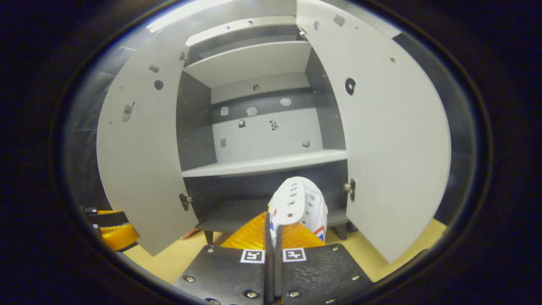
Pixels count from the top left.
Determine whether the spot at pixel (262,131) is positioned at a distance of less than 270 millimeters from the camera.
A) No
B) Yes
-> A
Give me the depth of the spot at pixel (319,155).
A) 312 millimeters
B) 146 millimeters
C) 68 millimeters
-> A
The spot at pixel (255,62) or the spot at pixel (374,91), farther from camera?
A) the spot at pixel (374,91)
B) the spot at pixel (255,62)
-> B
